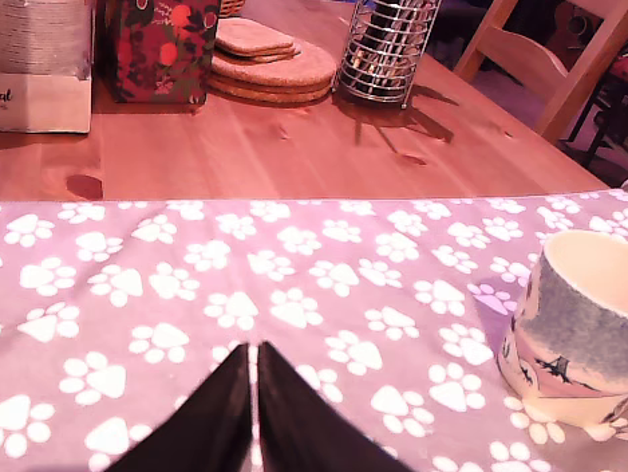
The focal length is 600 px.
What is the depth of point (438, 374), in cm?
34.5
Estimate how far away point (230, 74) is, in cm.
65.6
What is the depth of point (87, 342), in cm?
32.4
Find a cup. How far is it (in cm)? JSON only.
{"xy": [576, 350], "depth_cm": 30.8}
